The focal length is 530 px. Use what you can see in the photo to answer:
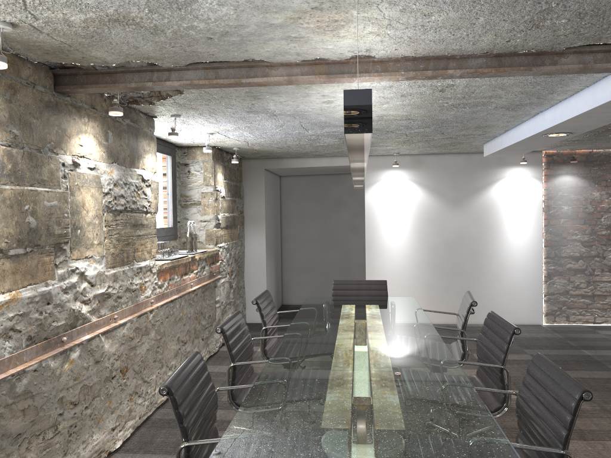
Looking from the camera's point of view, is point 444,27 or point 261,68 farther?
point 261,68

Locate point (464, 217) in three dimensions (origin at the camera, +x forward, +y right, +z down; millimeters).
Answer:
(6628, 1992, -138)

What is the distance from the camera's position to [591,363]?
4.89 metres

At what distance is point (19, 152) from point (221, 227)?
3.45m

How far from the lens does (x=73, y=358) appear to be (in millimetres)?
2764

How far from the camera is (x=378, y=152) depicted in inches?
251

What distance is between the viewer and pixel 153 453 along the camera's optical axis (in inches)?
125

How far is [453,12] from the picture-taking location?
1.92 m

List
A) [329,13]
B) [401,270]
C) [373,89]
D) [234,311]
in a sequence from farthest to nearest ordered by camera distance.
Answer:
[401,270] > [234,311] > [373,89] > [329,13]

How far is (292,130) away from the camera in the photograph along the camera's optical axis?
4.63 m

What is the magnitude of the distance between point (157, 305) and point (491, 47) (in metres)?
2.70

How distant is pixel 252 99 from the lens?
3.34 metres

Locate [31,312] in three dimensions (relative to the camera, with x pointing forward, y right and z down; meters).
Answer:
(2.40, -1.24, 0.38)

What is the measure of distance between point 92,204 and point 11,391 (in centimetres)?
110

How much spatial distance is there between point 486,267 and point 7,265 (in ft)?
18.5

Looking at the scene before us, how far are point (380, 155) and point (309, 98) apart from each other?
350 centimetres

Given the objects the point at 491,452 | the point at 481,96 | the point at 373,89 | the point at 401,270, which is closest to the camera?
the point at 491,452

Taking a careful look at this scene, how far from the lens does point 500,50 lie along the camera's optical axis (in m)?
2.39

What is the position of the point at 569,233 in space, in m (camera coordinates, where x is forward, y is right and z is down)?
(5.70, 2.85, 0.05)

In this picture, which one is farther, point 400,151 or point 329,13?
point 400,151

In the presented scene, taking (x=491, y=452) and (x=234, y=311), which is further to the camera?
(x=234, y=311)

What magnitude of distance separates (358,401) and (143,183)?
234 cm

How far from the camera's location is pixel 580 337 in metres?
5.46
